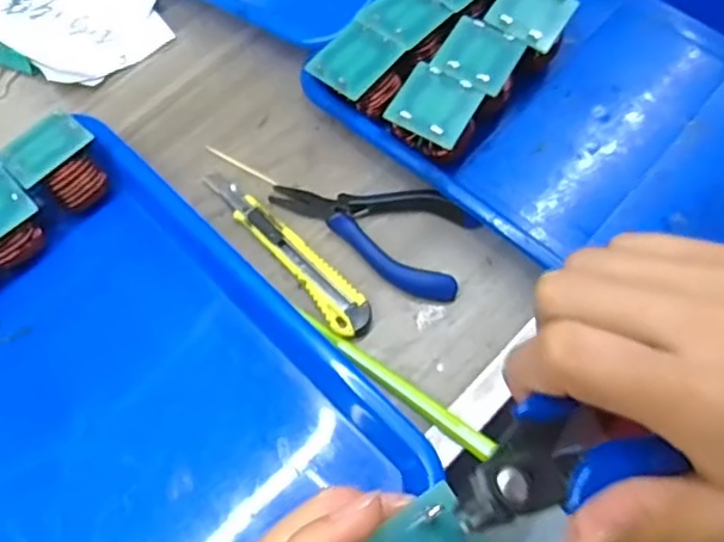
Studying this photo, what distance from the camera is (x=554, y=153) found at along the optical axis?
428mm

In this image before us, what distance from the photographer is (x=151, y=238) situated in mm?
423

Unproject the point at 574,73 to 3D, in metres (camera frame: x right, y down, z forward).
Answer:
(0.144, -0.135, 0.446)

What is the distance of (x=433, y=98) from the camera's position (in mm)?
397

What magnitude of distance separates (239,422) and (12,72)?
0.307 metres

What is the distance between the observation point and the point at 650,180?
41.5 cm

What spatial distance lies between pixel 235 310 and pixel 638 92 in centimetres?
29.7

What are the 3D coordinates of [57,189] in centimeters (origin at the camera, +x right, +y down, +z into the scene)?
(-17.9, -5.0, 40.5)

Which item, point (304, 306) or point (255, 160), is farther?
point (255, 160)

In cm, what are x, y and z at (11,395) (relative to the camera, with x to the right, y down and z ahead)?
(-19.7, 6.9, 39.7)

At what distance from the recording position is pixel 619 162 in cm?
42.1

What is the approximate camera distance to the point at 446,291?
39.8 cm

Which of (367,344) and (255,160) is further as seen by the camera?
(255,160)

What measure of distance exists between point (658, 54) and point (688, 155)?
8.2 cm

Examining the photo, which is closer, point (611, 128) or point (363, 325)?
point (363, 325)

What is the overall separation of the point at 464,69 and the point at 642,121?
12.9 cm

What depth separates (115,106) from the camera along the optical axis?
1.531ft

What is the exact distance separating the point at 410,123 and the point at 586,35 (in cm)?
16.9

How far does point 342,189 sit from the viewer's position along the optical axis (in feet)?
1.423

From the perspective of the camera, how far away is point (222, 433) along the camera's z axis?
1.246 feet
